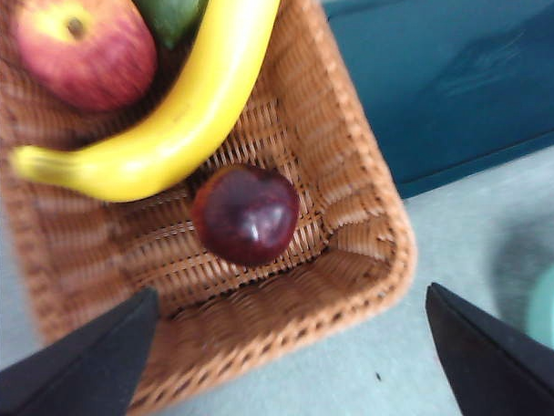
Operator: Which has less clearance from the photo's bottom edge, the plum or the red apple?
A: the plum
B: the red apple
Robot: A: the plum
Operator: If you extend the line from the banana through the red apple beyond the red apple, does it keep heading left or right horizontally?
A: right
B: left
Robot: B: left
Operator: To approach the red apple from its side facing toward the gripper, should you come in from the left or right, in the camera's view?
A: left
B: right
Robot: B: right
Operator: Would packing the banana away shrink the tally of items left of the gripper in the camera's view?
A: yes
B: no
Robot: A: yes
